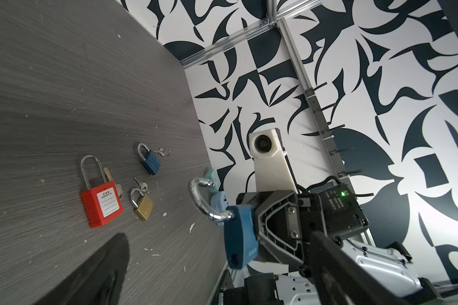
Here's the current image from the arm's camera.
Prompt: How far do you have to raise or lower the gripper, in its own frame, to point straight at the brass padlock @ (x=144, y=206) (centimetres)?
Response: The TCP, moving up or down in the end effector's frame to center on the brass padlock @ (x=144, y=206), needs to go 16.2 centimetres down.

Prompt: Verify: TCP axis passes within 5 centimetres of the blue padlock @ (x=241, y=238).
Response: Yes

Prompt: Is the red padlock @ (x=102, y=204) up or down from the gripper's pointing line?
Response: In the tool frame, the vertical direction toward the red padlock @ (x=102, y=204) is down.

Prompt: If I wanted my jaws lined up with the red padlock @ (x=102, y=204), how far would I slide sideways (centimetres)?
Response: Best guess: 14.6 centimetres to the left.

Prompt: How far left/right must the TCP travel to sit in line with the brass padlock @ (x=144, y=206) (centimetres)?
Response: Close to 12.3 centimetres to the left.

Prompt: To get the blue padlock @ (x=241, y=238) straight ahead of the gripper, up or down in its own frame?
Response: In the gripper frame, pointing straight at the blue padlock @ (x=241, y=238) requires the gripper to move down.

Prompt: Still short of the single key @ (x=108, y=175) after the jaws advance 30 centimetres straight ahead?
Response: No

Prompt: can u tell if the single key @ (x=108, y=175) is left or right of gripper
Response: For the single key @ (x=108, y=175), it's left.

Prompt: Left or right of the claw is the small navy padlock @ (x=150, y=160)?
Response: Easy: left.

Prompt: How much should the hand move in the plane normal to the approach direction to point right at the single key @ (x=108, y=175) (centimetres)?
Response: In the tool frame, pointing the fingers straight at the single key @ (x=108, y=175) calls for a shift of 16.3 centimetres to the left and 9.2 centimetres down.

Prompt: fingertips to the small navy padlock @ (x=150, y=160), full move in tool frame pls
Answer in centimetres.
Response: The gripper should go 12.8 centimetres to the left, 12.4 centimetres down and 26.0 centimetres forward.

